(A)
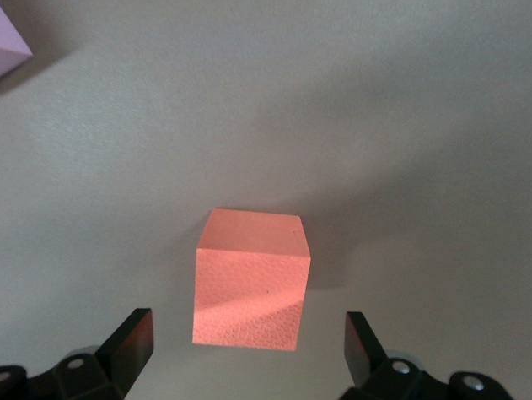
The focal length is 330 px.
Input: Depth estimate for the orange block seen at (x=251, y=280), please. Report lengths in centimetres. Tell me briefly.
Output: Approximately 17.2 cm.
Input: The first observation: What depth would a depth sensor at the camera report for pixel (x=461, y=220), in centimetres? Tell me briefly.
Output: It's roughly 22.7 cm from the lens.
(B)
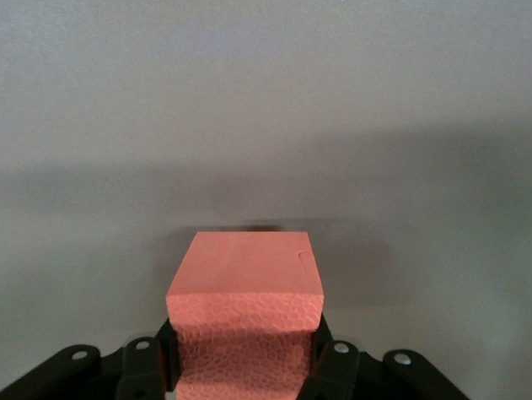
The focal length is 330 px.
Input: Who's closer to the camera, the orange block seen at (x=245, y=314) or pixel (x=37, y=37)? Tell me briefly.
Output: The orange block seen at (x=245, y=314), I think.
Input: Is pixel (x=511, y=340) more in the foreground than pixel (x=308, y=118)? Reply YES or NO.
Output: NO.
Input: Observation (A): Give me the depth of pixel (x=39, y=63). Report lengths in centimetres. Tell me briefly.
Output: Depth: 19.8 cm.
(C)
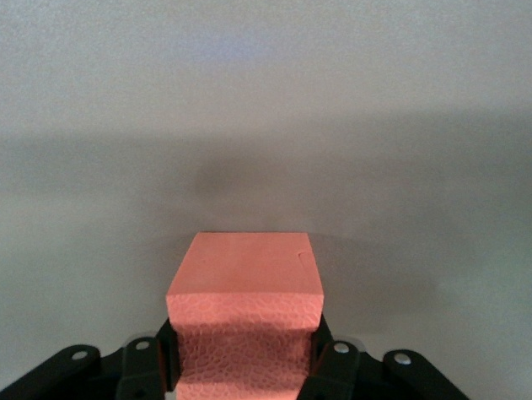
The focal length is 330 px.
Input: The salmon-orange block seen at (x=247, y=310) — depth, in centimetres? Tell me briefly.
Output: Maybe 12.3 cm.
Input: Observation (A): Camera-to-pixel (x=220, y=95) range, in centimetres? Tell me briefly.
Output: I'd say 20.3 cm.
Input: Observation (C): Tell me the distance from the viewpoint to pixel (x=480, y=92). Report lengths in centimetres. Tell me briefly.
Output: The camera is 15.0 cm from pixel (x=480, y=92).
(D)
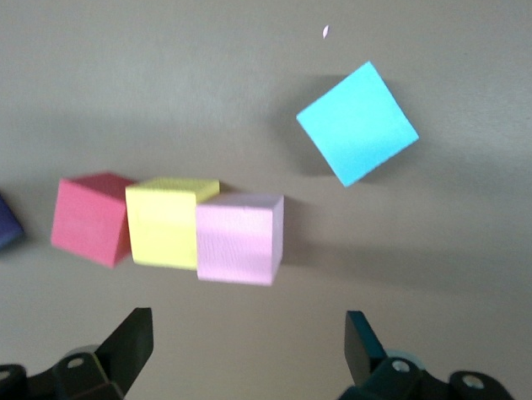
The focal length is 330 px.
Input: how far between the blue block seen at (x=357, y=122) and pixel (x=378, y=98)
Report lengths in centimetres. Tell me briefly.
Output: ~2.0 cm
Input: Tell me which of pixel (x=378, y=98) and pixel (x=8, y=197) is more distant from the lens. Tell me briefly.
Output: Pixel (x=8, y=197), I'd say.
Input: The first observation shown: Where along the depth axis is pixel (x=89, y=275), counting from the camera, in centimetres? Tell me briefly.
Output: 23.8 cm, roughly.
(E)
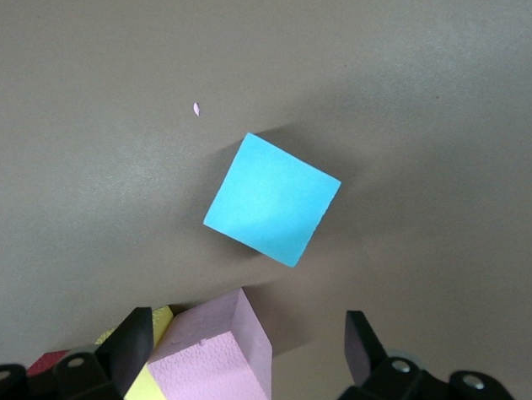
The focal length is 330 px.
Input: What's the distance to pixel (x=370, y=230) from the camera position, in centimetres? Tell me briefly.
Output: That's 25.3 cm.
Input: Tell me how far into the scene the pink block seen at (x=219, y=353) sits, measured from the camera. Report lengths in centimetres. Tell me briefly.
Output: 20.2 cm or so.
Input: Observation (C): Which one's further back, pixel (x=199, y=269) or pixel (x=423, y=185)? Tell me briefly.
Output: Pixel (x=423, y=185) is further away.
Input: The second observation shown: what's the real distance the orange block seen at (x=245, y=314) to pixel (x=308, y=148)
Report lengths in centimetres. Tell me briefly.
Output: Looks like 11.4 cm.
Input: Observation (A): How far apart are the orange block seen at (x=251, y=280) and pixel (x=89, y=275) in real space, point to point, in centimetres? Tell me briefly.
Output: ~13.8 cm
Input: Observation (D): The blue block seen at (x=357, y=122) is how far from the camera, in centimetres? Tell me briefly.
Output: Close to 22.1 cm.
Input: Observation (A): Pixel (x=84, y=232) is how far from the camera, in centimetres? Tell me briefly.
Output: Somewhere near 22.8 cm.
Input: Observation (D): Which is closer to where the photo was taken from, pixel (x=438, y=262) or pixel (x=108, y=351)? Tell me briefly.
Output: Pixel (x=108, y=351) is closer to the camera.
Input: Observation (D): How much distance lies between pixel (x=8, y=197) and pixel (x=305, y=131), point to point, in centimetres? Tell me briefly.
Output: 31.7 cm or so.
